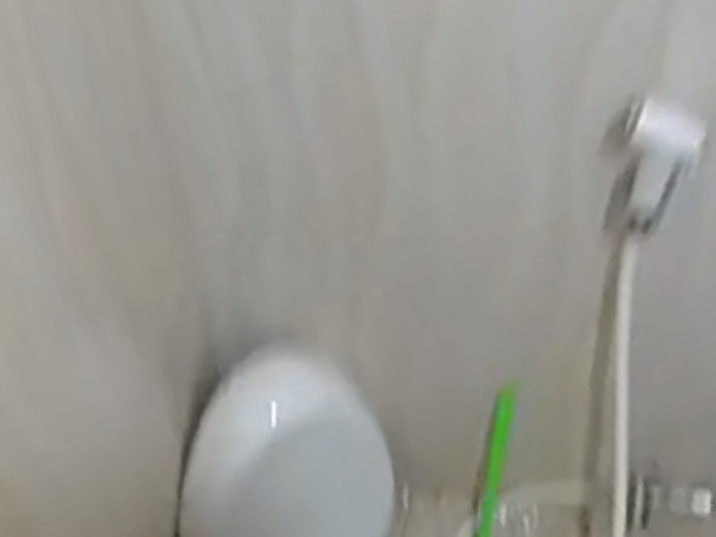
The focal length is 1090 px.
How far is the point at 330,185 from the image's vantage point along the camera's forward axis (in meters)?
1.09

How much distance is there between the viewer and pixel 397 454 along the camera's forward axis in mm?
1357

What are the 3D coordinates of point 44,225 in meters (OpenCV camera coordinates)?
(-0.232, -0.031, 0.805)

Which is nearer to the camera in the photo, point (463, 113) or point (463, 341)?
point (463, 113)

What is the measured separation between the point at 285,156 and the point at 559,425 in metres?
0.49

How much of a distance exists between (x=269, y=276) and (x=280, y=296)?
0.04m

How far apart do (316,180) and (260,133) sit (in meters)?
0.08

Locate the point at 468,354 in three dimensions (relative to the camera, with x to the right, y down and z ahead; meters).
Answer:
(0.127, 0.100, 1.253)

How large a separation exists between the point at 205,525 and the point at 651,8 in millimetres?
790

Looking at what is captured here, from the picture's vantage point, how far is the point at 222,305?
1.23 meters

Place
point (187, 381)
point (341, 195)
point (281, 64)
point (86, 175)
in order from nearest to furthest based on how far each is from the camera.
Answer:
point (86, 175) < point (281, 64) < point (341, 195) < point (187, 381)

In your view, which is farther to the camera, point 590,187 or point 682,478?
point 682,478

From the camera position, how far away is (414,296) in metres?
1.20

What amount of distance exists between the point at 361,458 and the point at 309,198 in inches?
15.61

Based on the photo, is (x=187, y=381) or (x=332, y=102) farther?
(x=187, y=381)

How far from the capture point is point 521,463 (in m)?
1.33

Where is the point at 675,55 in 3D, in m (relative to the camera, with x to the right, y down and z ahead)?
(0.257, -0.171, 0.905)

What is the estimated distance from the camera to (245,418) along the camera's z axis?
129.2cm

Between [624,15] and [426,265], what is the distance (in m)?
0.37

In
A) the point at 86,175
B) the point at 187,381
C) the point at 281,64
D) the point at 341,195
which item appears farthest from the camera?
the point at 187,381

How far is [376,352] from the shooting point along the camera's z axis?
1275 millimetres

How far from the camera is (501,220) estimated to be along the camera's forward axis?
1087 millimetres

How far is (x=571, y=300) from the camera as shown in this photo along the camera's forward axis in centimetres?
115.6
